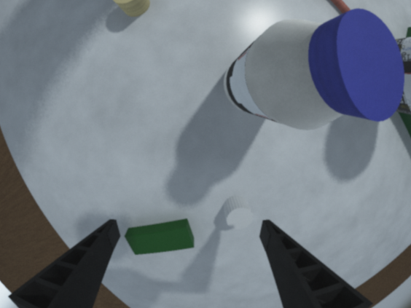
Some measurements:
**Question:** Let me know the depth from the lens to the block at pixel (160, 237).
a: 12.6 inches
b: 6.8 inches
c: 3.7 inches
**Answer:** b: 6.8 inches

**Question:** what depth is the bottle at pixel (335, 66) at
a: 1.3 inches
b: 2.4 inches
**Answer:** a: 1.3 inches

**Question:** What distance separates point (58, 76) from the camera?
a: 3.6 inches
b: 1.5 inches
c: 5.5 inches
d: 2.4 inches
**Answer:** c: 5.5 inches

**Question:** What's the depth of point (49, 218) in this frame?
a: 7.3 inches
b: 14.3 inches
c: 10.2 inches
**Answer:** a: 7.3 inches

